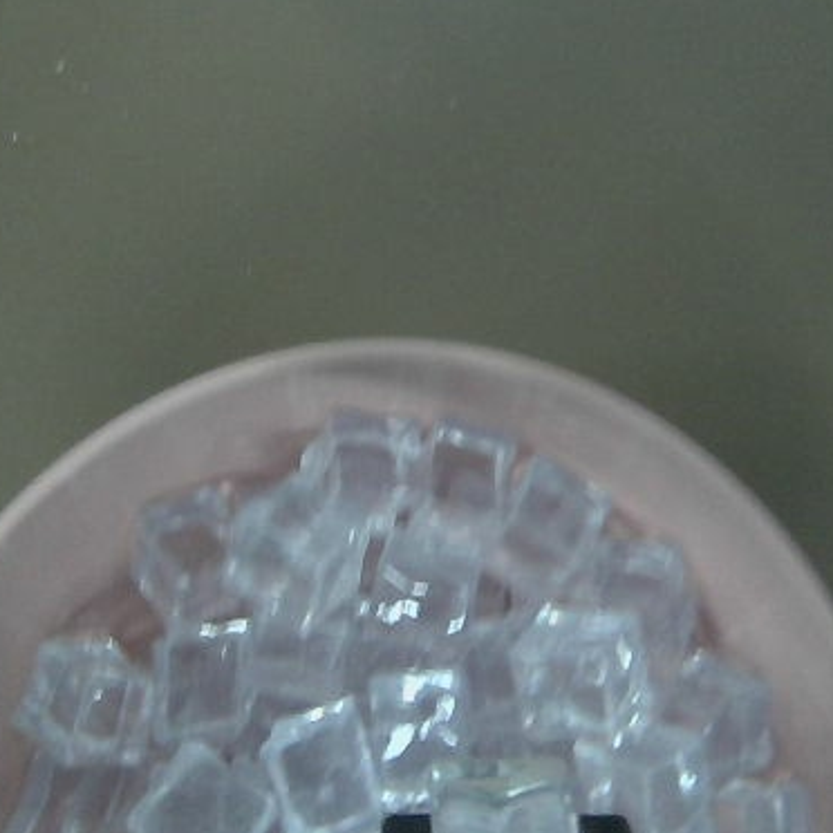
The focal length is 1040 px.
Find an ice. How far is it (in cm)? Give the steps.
Position in the image: (314, 753)
Opposite edges: (276, 794), (373, 766)
Span in pixels = sqrt((373 - 276)^2 + (794 - 766)^2) = 101 px
Real span: about 2.1 cm
Depth = focal length * real span / span in pixels = 1040 * 2.1 / 101 = 21.6 cm
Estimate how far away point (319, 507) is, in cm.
23.3
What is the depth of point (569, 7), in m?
0.327
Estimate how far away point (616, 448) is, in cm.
22.4
